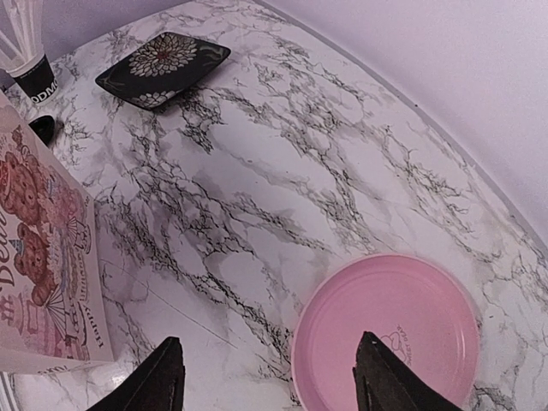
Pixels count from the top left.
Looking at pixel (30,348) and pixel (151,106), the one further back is pixel (151,106).
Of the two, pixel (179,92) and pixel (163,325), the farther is pixel (179,92).
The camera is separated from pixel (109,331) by 265 mm.
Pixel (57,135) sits 414 mm from the camera.
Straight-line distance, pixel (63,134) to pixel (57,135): 15 mm.
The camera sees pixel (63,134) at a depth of 414 mm.
